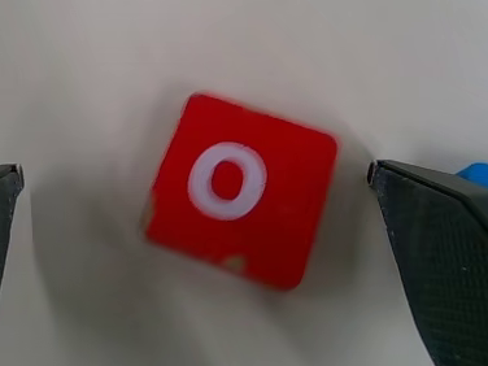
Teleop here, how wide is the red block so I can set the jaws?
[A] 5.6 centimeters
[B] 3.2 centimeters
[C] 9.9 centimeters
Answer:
B
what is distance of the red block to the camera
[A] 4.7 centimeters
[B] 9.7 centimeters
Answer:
B
